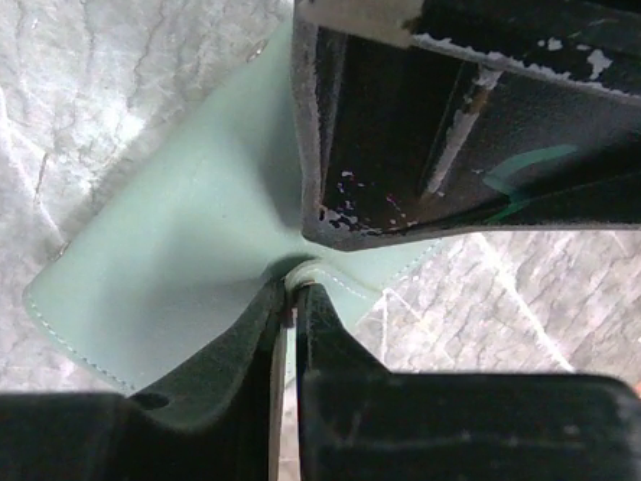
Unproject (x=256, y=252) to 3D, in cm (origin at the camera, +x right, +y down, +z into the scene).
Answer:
(-1.8, 0.3, 16.2)

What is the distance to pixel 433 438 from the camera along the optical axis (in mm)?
32

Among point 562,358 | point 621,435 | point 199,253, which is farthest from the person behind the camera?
point 562,358

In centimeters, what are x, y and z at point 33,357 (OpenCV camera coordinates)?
(-8.8, 3.6, 17.4)

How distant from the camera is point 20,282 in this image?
159 millimetres

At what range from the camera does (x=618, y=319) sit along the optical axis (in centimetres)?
23.7

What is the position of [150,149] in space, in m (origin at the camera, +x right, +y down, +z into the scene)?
(-0.044, -0.024, 0.147)

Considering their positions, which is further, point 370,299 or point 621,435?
point 370,299

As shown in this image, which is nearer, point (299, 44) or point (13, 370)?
point (299, 44)

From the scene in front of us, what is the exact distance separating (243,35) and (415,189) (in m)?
0.062

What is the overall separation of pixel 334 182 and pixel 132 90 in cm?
6.1

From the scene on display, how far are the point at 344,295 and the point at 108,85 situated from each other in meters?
0.083

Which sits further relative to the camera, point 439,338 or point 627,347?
point 627,347

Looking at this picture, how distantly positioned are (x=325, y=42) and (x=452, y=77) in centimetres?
2.0

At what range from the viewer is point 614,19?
5.2 centimetres

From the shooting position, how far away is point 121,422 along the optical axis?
0.128 ft

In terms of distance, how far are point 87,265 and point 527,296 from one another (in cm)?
15.5

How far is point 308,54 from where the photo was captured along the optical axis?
67mm

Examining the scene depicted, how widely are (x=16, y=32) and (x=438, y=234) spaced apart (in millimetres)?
103

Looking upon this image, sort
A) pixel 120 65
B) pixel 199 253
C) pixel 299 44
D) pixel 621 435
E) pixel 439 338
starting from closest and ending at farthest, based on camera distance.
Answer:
pixel 621 435 < pixel 299 44 < pixel 120 65 < pixel 199 253 < pixel 439 338

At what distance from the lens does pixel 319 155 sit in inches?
3.92

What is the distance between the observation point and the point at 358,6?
43 millimetres

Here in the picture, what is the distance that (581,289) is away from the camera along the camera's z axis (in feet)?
0.723
